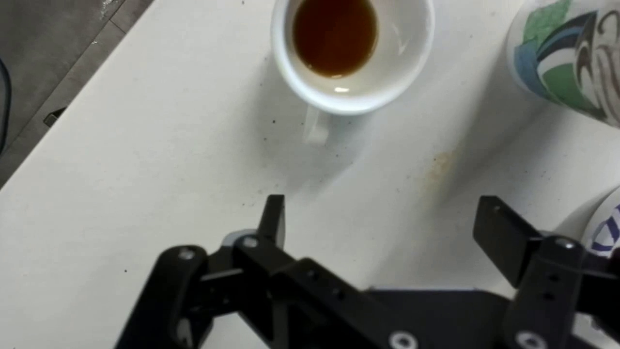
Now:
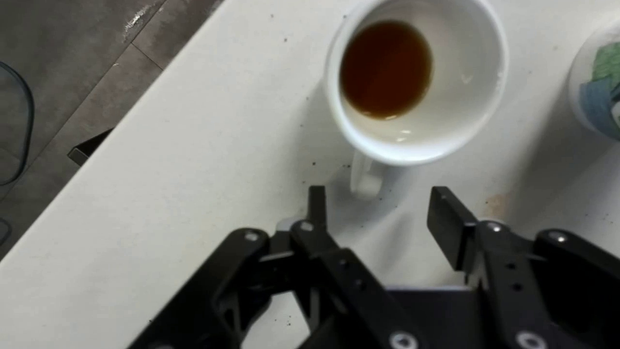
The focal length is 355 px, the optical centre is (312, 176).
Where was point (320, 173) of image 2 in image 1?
[280, 131]
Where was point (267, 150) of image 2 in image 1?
[229, 107]
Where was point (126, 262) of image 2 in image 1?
[100, 214]
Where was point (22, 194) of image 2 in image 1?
[3, 175]
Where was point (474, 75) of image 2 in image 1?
[408, 33]
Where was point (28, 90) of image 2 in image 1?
[5, 69]
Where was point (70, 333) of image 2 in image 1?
[50, 282]
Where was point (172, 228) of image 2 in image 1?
[142, 182]
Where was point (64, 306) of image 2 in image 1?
[43, 256]
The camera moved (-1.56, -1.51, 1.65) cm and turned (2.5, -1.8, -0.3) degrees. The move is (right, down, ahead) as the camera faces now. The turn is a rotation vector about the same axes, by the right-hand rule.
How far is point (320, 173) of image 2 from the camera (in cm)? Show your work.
Same point in image 1: (280, 131)
Lens distortion: small
Without the rotation = (280, 131) rotated by (-2.5, 1.8, 0.3) degrees = (292, 147)
Disparity in x = 292 - 320 = -28 px
Pixels from centre = 292 - 312 = -20 px
Depth = (focal length × move right - pixels from centre × move ahead) / disparity = (355 × (-1.56) - (-20) × 1.65) / (-28) = (-553.8 - (-33)) / (-28) = -520.8 / (-28) = 18.6 cm
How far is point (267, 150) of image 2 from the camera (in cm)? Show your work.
Same point in image 1: (229, 107)
Lens distortion: small
Without the rotation = (229, 107) rotated by (-2.5, 1.8, 0.3) degrees = (242, 123)
Disparity in y = 123 - 150 = -27 px
Pixels from centre = 123 - 176 = -53 px
Depth = (focal length × move down - pixels from centre × move ahead) / disparity = (355 × (-1.51) - (-53) × 1.65) / (-27) = (-536.05 - (-87.45)) / (-27) = -448.6 / (-27) = 16.6 cm
